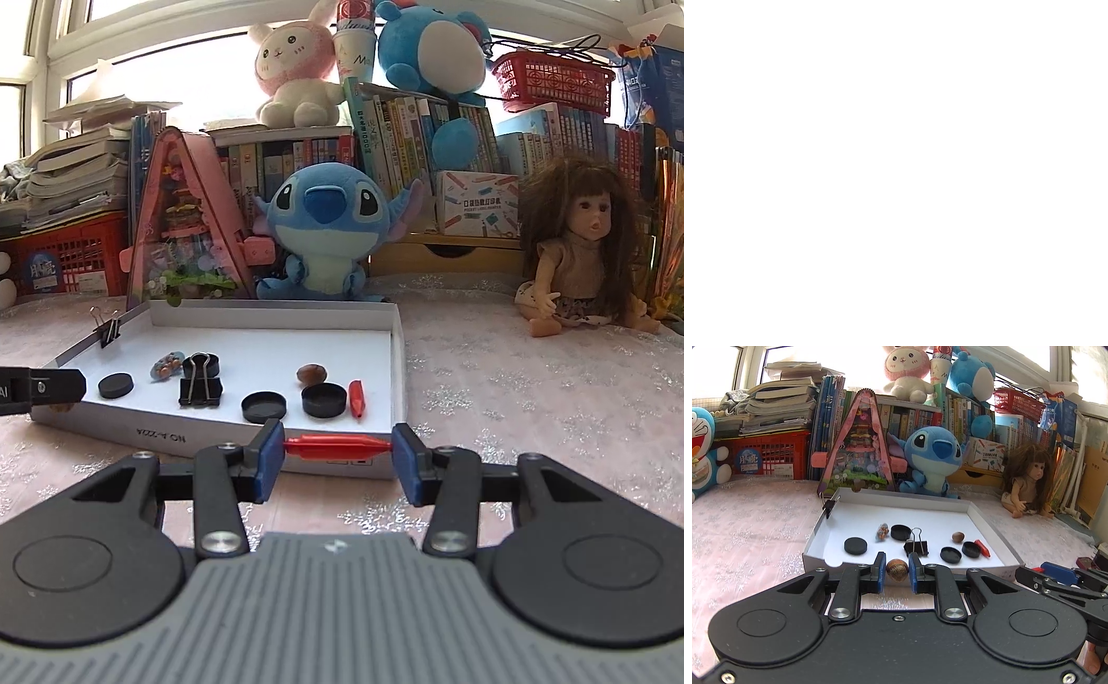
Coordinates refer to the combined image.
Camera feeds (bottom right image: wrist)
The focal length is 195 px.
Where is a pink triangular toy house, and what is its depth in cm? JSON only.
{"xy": [858, 450], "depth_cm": 41.5}
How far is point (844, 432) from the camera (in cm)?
37.5
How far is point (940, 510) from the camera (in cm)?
43.7
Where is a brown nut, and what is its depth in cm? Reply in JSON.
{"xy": [958, 537], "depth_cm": 32.8}
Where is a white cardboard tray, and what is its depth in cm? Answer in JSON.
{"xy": [991, 525], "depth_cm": 35.2}
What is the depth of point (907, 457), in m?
0.461
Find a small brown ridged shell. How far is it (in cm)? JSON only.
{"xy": [897, 570], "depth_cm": 12.8}
